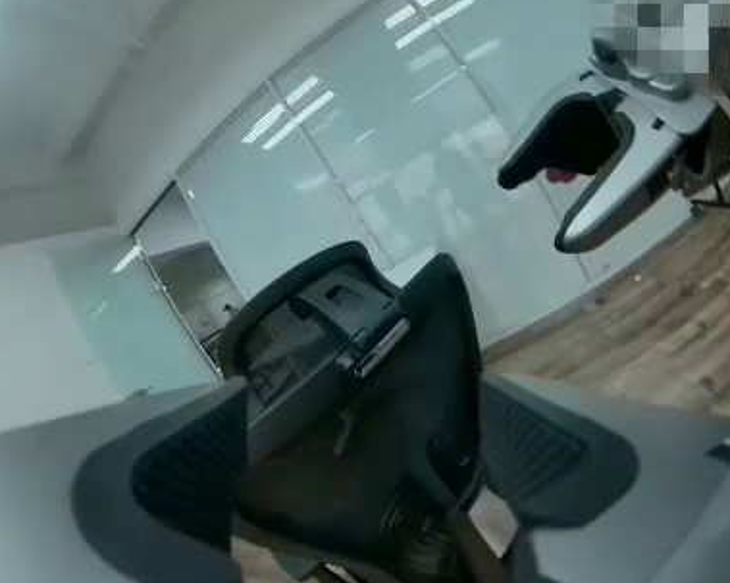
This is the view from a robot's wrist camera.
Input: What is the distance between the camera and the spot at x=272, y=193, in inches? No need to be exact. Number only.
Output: 72
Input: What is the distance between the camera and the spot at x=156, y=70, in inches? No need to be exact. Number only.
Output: 64
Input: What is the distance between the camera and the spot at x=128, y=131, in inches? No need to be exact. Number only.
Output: 74
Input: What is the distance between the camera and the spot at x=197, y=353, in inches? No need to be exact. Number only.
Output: 96
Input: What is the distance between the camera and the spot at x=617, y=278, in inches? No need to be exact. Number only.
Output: 60
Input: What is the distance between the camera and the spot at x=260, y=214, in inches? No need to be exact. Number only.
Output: 75
